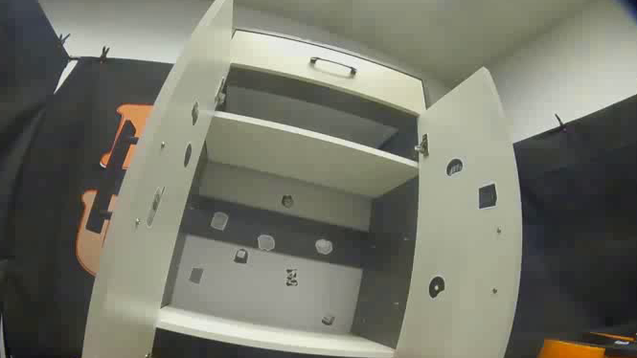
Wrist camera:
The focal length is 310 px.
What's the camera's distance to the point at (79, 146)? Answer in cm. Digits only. 83.2
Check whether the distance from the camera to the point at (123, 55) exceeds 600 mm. yes
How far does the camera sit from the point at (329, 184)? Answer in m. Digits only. 0.848
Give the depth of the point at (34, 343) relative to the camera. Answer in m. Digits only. 0.511
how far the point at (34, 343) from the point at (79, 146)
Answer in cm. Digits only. 80.8
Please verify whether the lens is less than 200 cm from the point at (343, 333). yes
